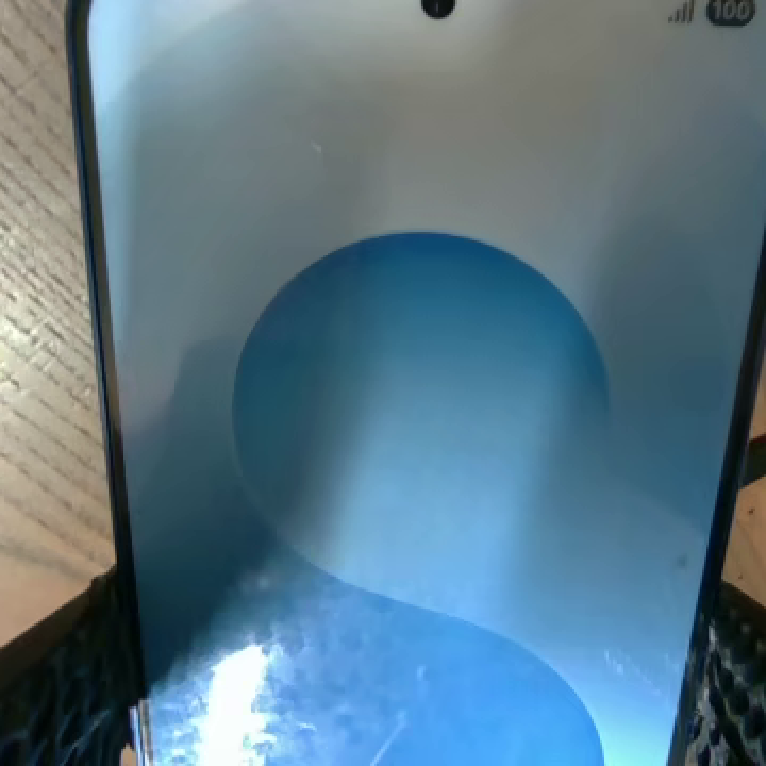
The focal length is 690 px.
[request] How do I reposition the tool tip sideways and up or down so it's aimed at the phone near 439,198 (inches)?
[reply] right: 0.1 inches, up: 2.3 inches
[request] How far away does the phone near 439,198 sit from the point where this was shot (inches)?
[reply] 2.9 inches
